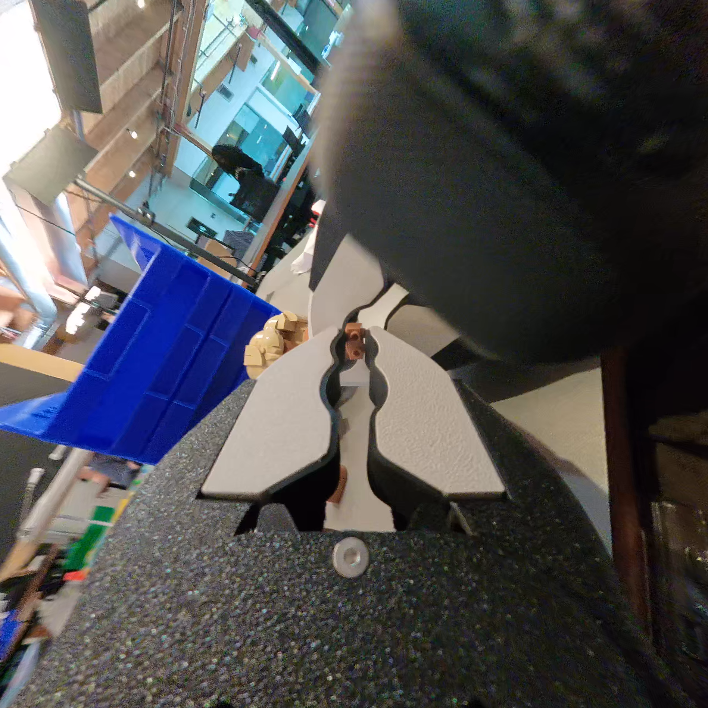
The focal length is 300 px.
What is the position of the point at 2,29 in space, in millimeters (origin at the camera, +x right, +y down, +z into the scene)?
(-521, -482, 442)

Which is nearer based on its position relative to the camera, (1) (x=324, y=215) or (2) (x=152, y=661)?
(2) (x=152, y=661)

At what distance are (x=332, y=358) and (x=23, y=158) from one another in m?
0.906

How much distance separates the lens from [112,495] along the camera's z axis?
3.037 m

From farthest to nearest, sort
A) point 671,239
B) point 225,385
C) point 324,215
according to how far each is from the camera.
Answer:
point 225,385
point 324,215
point 671,239

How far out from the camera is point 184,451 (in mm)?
73

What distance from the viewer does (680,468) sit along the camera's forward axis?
0.104 metres

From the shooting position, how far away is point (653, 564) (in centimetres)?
9.9

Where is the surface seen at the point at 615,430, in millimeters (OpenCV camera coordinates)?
(97, 28, 111)

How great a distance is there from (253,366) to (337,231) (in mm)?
146

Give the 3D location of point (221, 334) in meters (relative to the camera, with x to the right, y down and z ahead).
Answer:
(-0.146, -0.022, 0.331)

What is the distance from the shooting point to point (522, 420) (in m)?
0.132

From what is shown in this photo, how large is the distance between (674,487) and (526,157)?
0.129m

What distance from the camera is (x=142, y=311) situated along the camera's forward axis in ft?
0.961

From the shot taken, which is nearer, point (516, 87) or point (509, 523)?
point (516, 87)

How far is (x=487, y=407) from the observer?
84mm

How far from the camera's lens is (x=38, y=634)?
3125 millimetres

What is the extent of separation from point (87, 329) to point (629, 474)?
204.5 cm

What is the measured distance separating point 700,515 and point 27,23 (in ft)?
3.028

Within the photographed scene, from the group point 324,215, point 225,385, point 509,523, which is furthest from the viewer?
point 225,385

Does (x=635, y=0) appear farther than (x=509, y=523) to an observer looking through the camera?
No

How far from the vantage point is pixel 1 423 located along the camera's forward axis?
0.254m

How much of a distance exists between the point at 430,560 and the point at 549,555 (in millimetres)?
23
